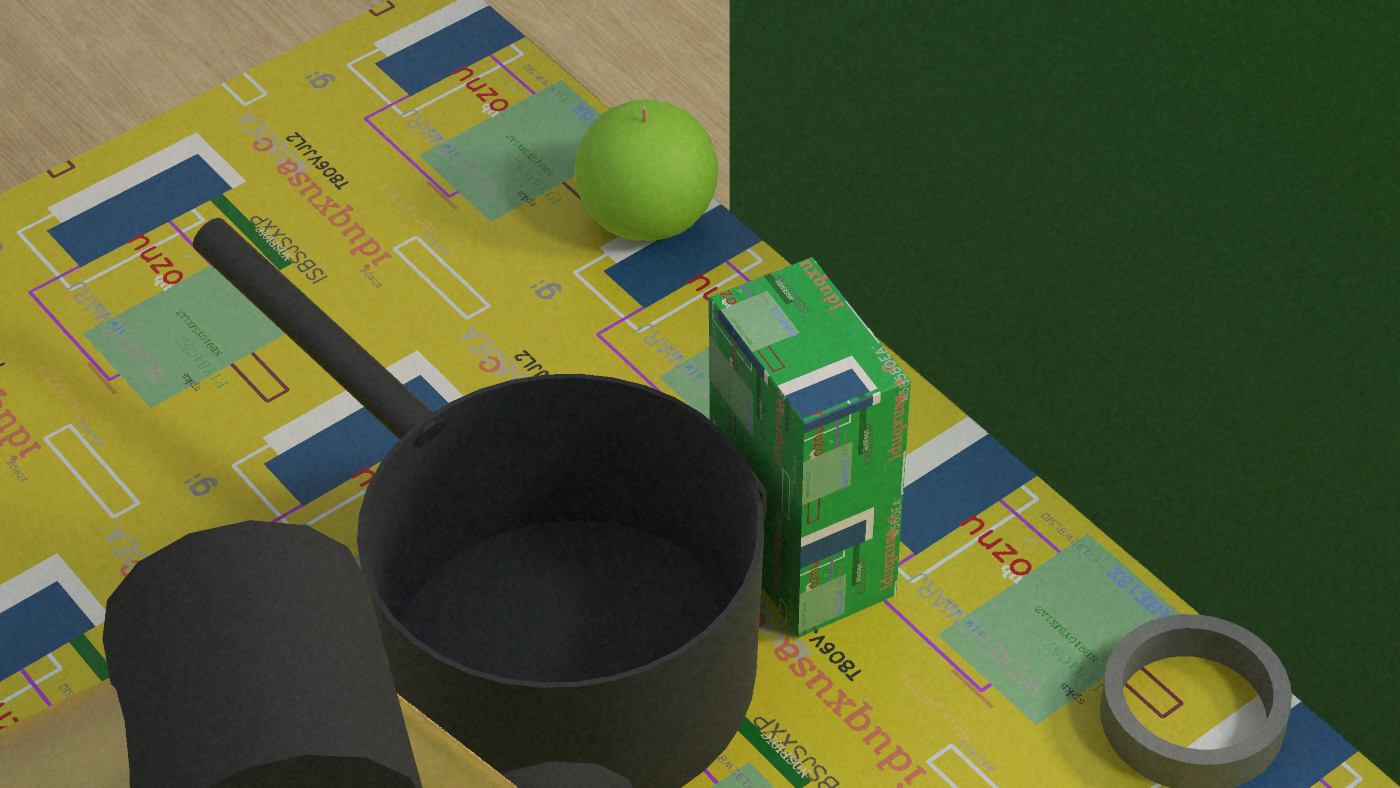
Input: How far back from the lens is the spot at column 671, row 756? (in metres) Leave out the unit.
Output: 1.43
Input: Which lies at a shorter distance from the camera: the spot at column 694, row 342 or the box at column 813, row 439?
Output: box at column 813, row 439
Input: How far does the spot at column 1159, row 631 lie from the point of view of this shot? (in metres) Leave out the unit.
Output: 1.49
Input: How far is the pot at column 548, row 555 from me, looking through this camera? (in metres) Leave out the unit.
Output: 1.56
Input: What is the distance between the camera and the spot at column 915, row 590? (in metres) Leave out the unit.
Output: 1.54
